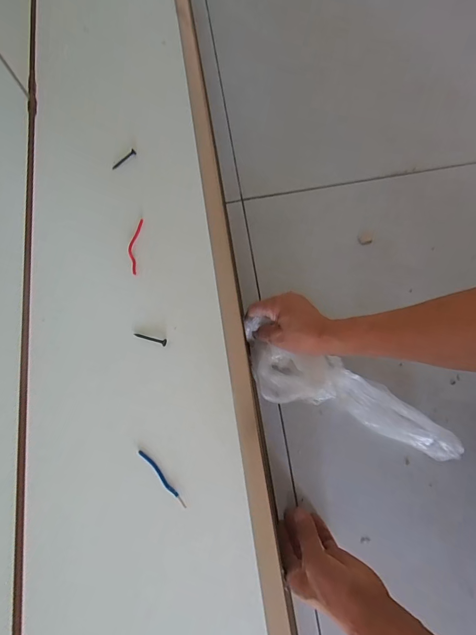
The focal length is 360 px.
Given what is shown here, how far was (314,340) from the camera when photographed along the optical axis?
1.408 feet

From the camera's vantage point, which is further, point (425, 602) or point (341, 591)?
point (425, 602)

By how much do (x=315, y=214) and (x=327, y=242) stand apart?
59mm

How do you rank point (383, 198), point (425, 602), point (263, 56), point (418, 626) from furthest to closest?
point (263, 56)
point (383, 198)
point (425, 602)
point (418, 626)

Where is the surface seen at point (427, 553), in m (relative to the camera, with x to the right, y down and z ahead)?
(0.250, 0.312, 0.471)

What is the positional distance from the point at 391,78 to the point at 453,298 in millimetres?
571

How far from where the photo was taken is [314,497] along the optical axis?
489mm

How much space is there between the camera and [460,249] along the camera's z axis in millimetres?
586

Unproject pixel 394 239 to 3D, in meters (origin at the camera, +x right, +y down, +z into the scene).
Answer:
(0.259, -0.129, 0.588)

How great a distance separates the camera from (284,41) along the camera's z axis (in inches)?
25.75

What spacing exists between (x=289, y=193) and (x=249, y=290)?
0.636 ft

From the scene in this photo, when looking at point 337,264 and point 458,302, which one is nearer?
point 458,302

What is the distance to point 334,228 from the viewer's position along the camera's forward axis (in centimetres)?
60.4

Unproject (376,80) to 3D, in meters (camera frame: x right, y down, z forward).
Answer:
(0.272, -0.465, 0.699)

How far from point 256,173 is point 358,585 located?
603 millimetres

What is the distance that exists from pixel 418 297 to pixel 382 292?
5.5cm

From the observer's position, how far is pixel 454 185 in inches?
24.70

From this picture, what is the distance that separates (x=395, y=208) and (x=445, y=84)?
0.314 m

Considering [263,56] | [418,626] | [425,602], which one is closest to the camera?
[418,626]

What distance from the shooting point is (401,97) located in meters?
0.707

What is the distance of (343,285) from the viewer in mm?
578

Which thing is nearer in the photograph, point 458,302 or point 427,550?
point 458,302

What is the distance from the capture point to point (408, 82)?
2.273ft
